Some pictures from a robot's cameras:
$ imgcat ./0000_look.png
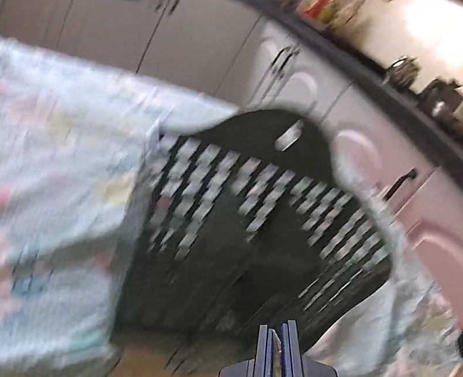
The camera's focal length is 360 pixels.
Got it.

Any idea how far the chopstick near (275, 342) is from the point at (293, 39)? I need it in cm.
Best guess: 132.0cm.
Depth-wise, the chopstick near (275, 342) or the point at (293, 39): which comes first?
Looks like the chopstick near (275, 342).
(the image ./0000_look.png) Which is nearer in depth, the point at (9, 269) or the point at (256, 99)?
It looks like the point at (9, 269) is nearer.
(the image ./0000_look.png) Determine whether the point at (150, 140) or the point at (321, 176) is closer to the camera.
The point at (150, 140) is closer.
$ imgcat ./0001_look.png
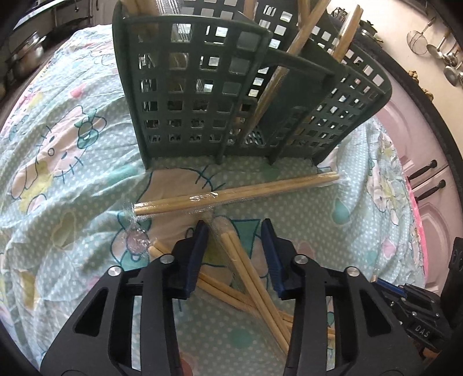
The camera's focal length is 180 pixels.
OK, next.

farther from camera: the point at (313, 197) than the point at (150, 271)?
Yes
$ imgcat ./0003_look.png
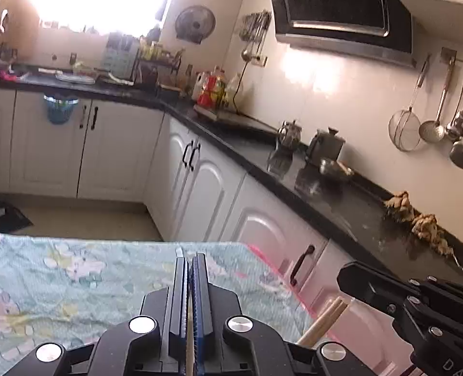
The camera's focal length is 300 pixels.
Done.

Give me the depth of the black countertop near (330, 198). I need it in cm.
Its depth is about 82.9cm.
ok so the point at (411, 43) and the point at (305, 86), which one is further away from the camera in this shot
It would be the point at (305, 86).
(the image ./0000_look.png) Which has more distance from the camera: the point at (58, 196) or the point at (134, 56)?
Looks like the point at (134, 56).
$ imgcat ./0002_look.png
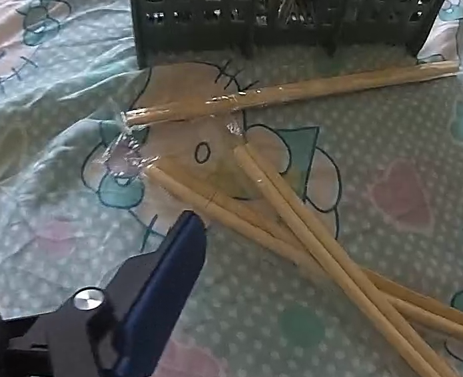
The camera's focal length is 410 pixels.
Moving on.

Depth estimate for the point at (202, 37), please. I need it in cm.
Maybe 20.3cm.
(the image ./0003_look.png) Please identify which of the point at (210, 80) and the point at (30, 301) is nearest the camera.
The point at (30, 301) is closest.
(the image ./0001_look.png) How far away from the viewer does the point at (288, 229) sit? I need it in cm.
Estimated at 13.3cm.
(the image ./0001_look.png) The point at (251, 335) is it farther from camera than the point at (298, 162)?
No
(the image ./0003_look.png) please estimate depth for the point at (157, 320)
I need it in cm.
It's 8.1cm away.
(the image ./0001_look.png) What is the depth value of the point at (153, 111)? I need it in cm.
It's roughly 8.7cm from the lens.
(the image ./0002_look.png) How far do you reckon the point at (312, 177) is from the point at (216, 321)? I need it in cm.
They're about 7.7cm apart.
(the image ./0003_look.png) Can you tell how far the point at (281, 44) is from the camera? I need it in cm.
Roughly 167.7cm.
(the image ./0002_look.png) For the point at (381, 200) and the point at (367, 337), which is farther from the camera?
The point at (381, 200) sits farther back.
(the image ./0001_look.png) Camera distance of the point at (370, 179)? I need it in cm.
19.7cm.
